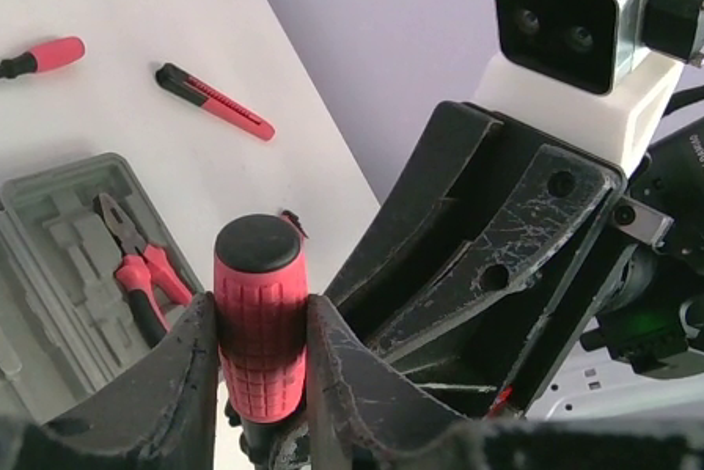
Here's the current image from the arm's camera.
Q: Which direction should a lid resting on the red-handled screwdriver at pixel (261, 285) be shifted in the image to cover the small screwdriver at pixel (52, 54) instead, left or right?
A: left
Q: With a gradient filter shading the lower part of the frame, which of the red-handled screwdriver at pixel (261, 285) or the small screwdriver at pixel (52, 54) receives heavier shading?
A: the red-handled screwdriver
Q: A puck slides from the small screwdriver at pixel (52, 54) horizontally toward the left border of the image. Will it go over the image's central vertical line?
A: no
